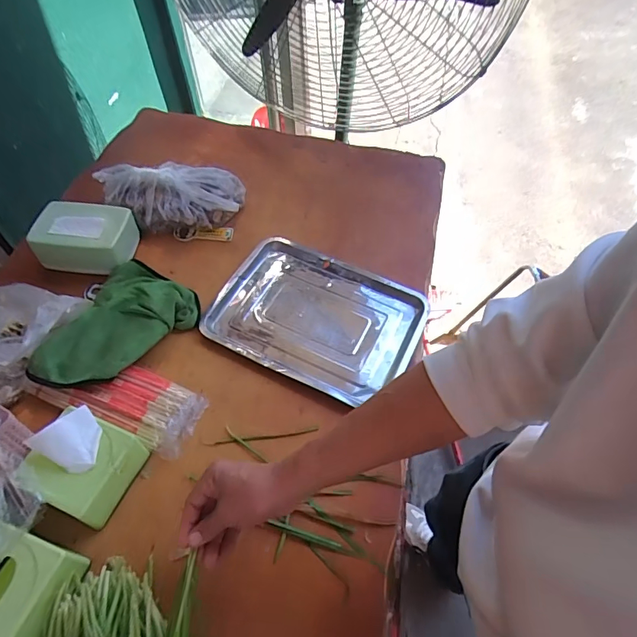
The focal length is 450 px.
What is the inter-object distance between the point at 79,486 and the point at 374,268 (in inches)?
26.20

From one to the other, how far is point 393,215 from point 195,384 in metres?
0.55

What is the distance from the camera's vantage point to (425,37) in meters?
0.90

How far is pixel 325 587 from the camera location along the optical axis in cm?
56.5

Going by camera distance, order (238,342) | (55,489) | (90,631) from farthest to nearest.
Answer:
(238,342), (55,489), (90,631)

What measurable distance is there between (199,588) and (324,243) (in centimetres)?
67.8

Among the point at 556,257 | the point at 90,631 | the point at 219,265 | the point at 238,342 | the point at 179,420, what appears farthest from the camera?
the point at 556,257

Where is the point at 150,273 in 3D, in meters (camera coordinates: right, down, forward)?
(-0.299, -0.081, 0.800)

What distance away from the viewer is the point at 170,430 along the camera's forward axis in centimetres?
63.4

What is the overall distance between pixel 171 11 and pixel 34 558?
1.44 meters

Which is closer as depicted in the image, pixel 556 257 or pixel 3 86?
pixel 3 86

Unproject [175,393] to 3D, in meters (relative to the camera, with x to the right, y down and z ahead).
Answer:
(-0.210, 0.111, 0.658)

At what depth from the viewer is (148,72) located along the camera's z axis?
1427 millimetres

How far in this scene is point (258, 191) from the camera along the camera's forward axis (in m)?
0.98

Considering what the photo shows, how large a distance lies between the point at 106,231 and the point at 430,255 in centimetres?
62.2

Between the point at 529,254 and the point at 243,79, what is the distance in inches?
52.96

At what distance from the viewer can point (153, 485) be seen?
60.8cm

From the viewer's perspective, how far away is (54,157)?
1107mm

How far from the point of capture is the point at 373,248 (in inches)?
38.12

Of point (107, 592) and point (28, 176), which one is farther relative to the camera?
point (28, 176)

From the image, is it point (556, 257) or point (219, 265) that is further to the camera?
point (556, 257)

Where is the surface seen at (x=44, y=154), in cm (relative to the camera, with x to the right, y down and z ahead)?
(-65.9, -39.3, 107.7)

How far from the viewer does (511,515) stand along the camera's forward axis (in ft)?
1.34
